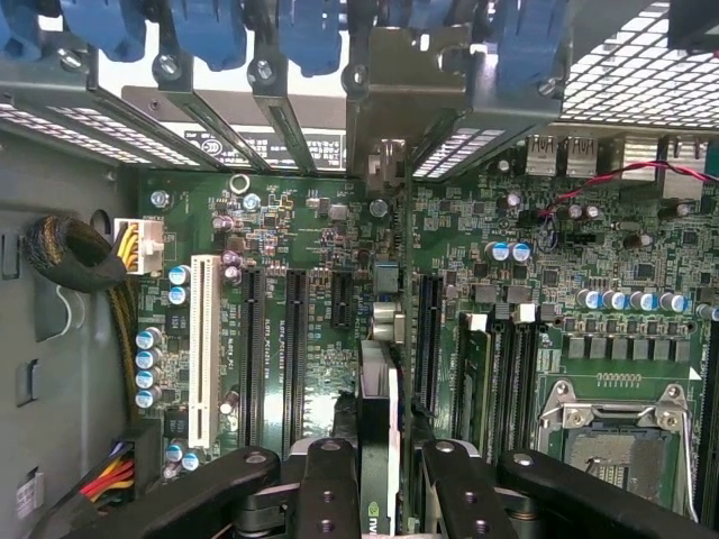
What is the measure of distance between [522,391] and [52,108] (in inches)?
8.25

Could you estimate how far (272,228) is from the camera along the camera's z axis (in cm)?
20.4

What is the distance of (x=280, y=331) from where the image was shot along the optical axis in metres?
0.207

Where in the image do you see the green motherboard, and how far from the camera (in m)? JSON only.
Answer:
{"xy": [303, 226], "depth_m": 0.205}

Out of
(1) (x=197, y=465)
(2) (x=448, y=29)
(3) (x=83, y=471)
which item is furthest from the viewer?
(1) (x=197, y=465)

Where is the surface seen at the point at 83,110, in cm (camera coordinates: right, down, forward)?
(-6.9, -4.1, 11.0)

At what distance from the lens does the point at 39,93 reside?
0.097 metres

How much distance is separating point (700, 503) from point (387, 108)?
9.92 inches

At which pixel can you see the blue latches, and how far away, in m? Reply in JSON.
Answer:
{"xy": [215, 28], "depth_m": 0.081}

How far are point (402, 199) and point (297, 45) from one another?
124 mm

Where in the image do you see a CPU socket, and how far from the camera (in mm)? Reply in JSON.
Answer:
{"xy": [611, 432], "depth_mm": 213}

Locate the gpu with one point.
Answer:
(380, 393)

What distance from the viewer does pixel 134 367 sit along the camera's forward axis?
0.203 meters

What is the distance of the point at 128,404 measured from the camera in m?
0.205

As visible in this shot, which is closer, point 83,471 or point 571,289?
point 83,471

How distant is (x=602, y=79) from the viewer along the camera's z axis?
0.416ft

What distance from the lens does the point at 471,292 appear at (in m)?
0.209

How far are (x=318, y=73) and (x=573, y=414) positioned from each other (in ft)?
0.647

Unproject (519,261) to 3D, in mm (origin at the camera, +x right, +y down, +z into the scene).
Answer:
(73, -6, 201)

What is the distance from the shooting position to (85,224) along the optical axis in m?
0.162

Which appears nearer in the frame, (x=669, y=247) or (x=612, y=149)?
(x=612, y=149)
